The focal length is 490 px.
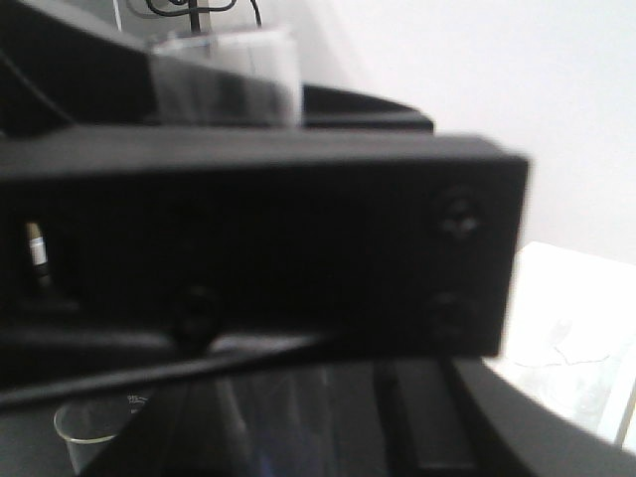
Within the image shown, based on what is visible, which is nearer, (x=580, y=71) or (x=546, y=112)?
(x=580, y=71)

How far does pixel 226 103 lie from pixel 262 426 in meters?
0.054

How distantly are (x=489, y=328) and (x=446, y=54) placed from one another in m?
0.674

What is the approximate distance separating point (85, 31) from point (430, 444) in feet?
0.270

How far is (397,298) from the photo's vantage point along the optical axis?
5.8cm

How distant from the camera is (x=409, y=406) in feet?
0.279

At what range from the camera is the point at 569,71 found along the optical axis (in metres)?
0.564

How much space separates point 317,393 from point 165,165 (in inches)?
2.13

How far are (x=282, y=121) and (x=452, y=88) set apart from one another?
2.162ft

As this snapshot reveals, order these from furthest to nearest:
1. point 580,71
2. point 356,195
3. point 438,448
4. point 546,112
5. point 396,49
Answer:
point 396,49, point 546,112, point 580,71, point 438,448, point 356,195

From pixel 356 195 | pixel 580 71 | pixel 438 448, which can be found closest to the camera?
pixel 356 195

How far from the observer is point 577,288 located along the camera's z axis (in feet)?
1.824

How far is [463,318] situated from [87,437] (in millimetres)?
426

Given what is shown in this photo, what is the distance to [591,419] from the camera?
40.1 cm

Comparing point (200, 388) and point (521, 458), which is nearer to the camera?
point (521, 458)

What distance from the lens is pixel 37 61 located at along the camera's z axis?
0.238 feet

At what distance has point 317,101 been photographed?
89mm

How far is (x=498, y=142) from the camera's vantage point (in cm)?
64.3

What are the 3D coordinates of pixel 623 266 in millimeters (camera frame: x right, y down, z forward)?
(357, 51, 572)

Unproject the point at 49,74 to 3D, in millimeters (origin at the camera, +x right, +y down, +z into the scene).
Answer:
(-40, -22, 73)

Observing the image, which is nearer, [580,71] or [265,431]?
[265,431]

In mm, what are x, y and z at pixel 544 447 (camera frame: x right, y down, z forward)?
(30, 30, 65)

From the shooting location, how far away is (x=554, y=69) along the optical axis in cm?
57.6
